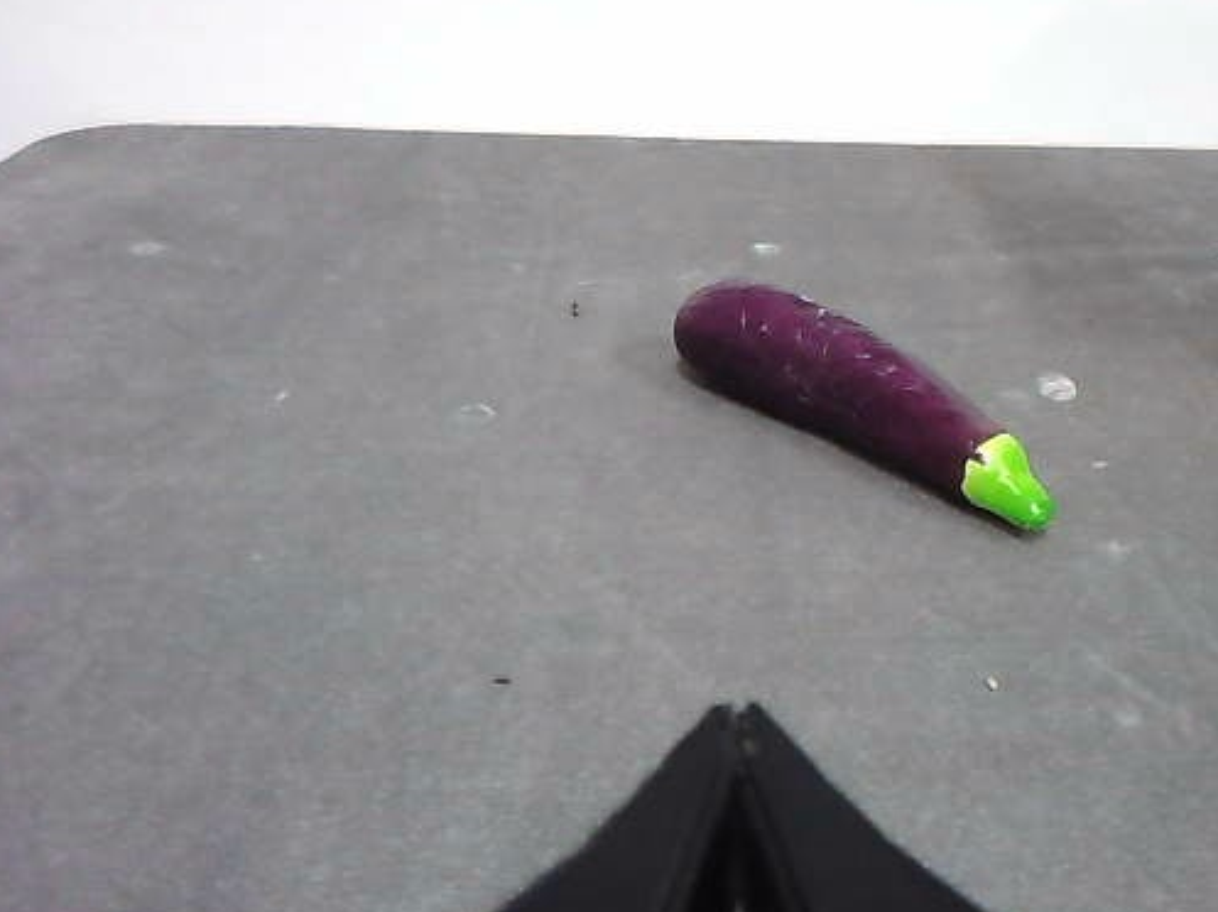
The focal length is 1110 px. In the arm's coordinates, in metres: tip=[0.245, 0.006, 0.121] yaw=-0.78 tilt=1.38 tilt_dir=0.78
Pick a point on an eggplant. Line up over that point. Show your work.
Eggplant: pixel (773, 349)
Spot straight below the gripper: below the picture
Error right in the picture ≈ 0.018 m
Error up in the picture ≈ 0.289 m
Picture right, in the arm's axes = (cos(yaw), sin(yaw)) = (cos(-0.78), sin(-0.78)) = (0.711, -0.703)
Picture up, in the arm's axes = (-sin(yaw), cos(yaw)) = (0.703, 0.711)
Move = error right * picture right + error up * picture up = 0.018 * (0.711, -0.703) + 0.289 * (0.703, 0.711) = (0.216, 0.193) m
Target = tip + move = (0.245, 0.006) + (0.216, 0.193) = (0.461, 0.199) m
Distance to move = sqrt(0.216^2 + 0.193^2) = 0.290 m
Already lined up (within 0.02 m)? 0.290 >= 0.02, so no
